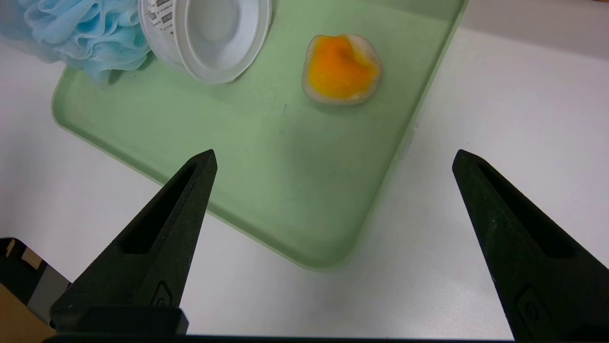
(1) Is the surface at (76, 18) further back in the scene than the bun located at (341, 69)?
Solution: yes
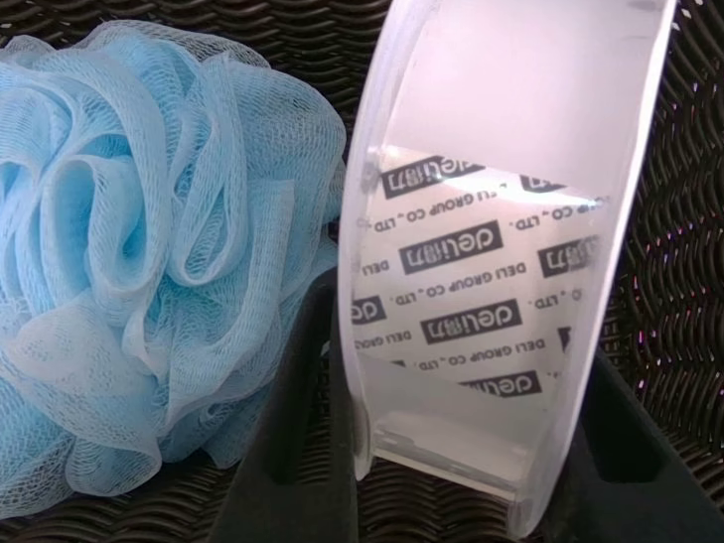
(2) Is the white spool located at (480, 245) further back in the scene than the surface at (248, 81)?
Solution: no
